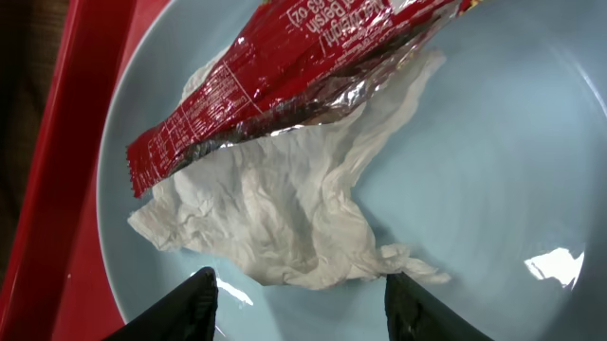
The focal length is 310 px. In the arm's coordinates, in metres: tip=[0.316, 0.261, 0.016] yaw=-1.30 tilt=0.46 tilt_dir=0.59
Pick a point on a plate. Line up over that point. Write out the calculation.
Plate: pixel (481, 188)
Going straight down, the gripper lands at: (307, 267)
Offset right in the image ≈ 0.059 m
Offset up in the image ≈ 0.029 m
Image right, in the arm's axes = (cos(yaw), sin(yaw)) = (cos(-1.30), sin(-1.30)) = (0.267, -0.964)
Image up, in the arm's axes = (-sin(yaw), cos(yaw)) = (0.964, 0.267)
Move = offset right × image right + offset up × image up = 0.059 × (0.267, -0.964) + 0.029 × (0.964, 0.267) = (0.044, -0.049) m
New position = tip + move = (0.316, 0.261) + (0.044, -0.049) = (0.360, 0.212) m
Distance to move = √(0.044² + (-0.049)²) = 0.066 m
Lined up already (within 0.02 m)? 0.066 ≥ 0.02, so no
